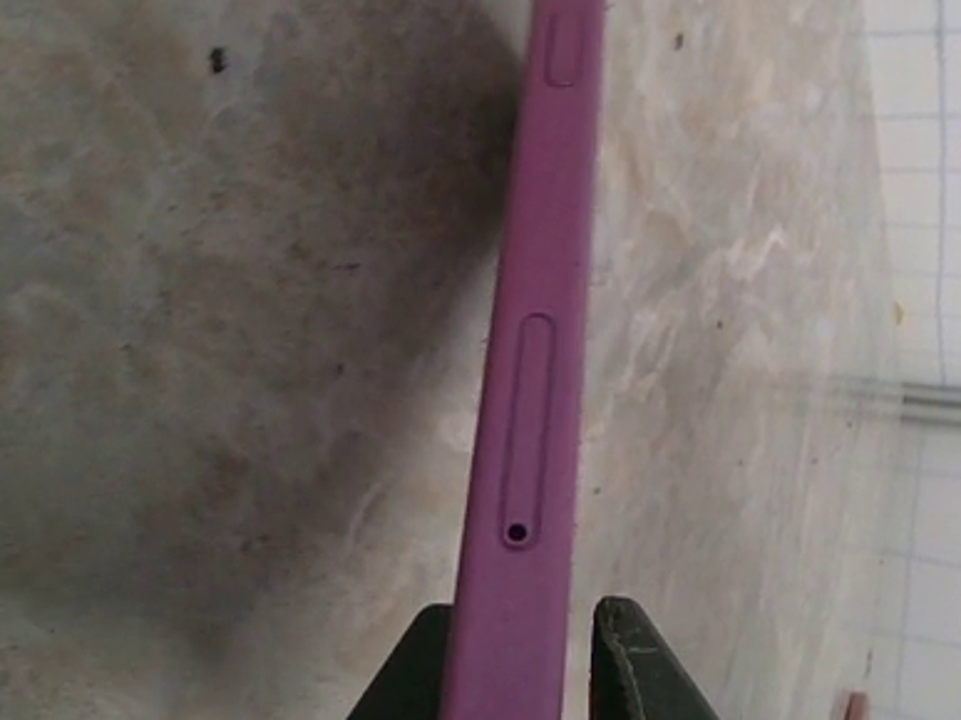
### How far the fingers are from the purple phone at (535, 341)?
It measures 3.4 cm.

